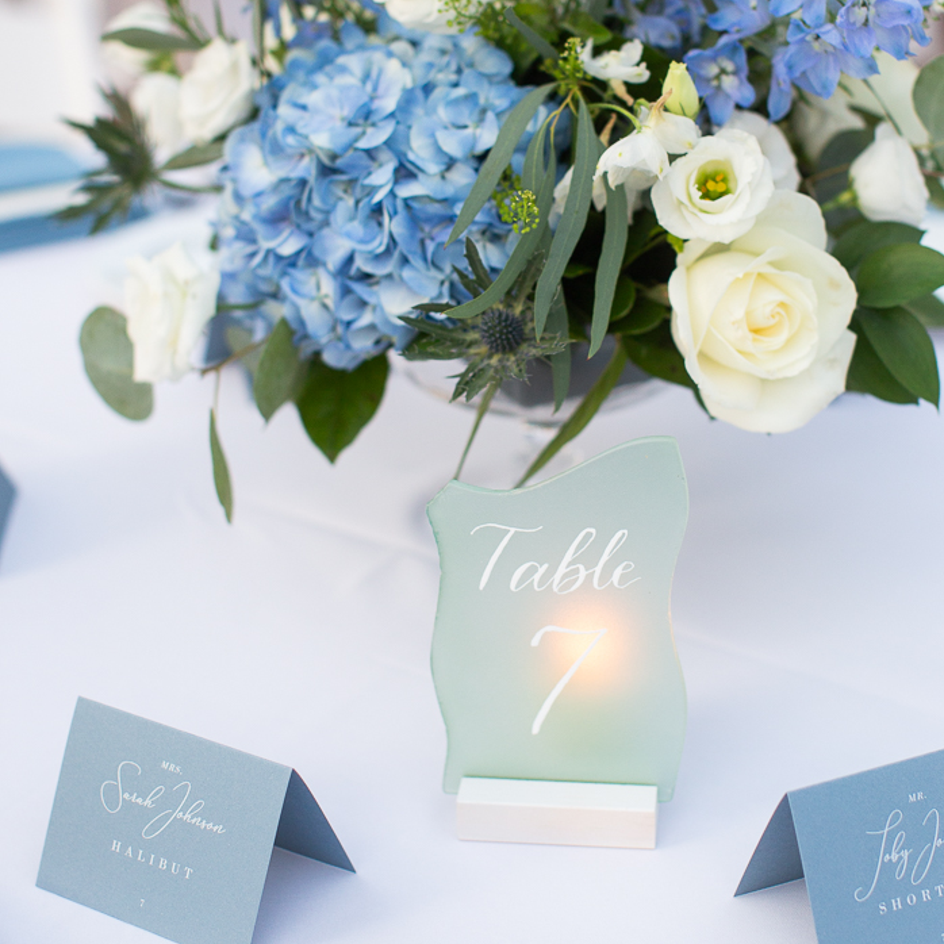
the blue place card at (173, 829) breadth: 8.6cm
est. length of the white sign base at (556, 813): 9.1cm
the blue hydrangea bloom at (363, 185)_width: 16.6cm
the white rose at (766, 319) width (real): 7.7cm
